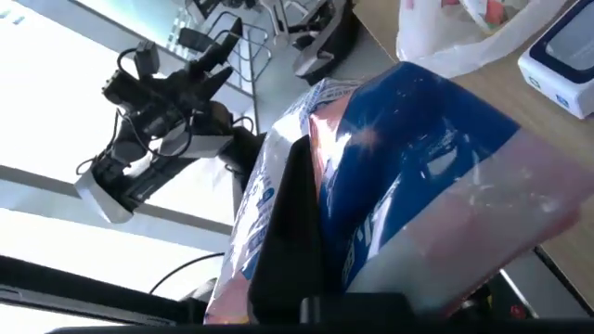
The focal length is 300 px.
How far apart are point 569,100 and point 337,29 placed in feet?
6.127

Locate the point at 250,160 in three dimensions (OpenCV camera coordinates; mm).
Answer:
(-98, -9, 641)

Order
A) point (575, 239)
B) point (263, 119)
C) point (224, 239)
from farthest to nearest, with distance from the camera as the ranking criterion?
point (263, 119) → point (224, 239) → point (575, 239)

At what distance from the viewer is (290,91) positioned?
256.0 centimetres

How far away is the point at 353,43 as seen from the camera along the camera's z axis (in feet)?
6.818

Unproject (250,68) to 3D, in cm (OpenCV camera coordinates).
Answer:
(-54.4, -114.3, 355.9)

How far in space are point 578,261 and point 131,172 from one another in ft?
2.338

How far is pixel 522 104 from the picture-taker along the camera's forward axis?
39.8 cm

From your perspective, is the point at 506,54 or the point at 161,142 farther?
the point at 161,142

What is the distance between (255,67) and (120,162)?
3.051 m

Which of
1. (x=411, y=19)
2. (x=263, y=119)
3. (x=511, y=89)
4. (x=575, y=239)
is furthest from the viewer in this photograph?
(x=263, y=119)

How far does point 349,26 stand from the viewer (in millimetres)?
2023

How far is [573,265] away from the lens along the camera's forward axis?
0.305 m

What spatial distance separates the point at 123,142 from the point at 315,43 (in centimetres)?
176.2

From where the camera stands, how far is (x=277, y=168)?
0.440ft

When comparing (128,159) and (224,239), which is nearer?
(128,159)

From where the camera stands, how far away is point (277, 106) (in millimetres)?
2651

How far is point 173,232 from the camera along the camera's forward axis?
5.730 ft

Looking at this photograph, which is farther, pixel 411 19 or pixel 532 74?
pixel 411 19

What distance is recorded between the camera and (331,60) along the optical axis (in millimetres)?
2080

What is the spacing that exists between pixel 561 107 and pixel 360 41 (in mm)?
1829

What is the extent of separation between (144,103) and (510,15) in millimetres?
619

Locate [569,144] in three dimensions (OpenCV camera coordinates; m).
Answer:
(0.310, -0.024, 0.342)
